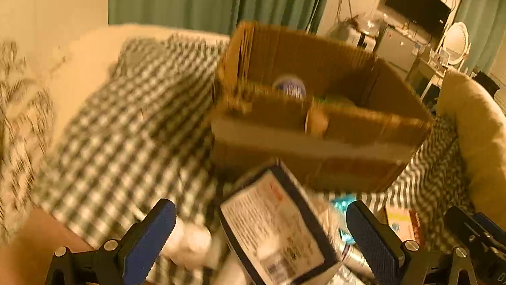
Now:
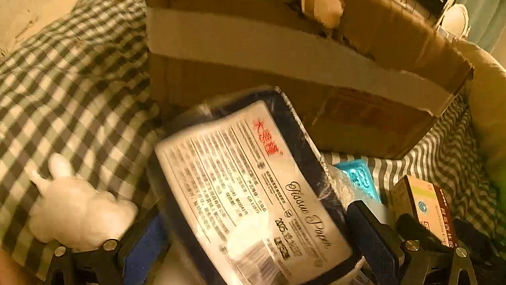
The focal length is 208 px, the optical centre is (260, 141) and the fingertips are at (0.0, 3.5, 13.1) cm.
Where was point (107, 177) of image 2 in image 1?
[186, 213]
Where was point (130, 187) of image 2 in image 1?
[201, 218]
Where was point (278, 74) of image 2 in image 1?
[291, 152]
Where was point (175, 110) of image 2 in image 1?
[227, 169]
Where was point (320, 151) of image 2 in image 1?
[320, 192]
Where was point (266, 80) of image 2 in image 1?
[284, 155]
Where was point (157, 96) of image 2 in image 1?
[218, 162]
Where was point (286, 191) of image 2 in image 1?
[291, 221]
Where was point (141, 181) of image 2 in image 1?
[207, 214]
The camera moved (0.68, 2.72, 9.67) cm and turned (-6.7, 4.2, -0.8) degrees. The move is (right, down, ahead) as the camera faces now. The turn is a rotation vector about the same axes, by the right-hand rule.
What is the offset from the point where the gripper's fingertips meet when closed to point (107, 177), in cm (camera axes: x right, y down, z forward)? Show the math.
Match in image 1: (186, 213)
Lens distortion: too large to triangulate
Depth ≈ 11.1 cm
Right of the camera ≈ -10.4 cm
Down from the camera ≈ 2.4 cm
Offset = (right, down, depth) - fingertips = (-10.4, 2.4, 11.1) - (0.0, 3.5, 13.1) = (-10.4, -1.1, -2.0) cm
Between the fingers? no
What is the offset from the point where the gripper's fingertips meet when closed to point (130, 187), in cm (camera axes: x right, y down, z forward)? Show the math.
Match in image 1: (201, 218)
Lens distortion: too large to triangulate
Depth ≈ 11.7 cm
Right of the camera ≈ -8.7 cm
Down from the camera ≈ 3.1 cm
Offset = (right, down, depth) - fingertips = (-8.7, 3.1, 11.7) - (0.0, 3.5, 13.1) = (-8.7, -0.4, -1.4) cm
Between the fingers? no
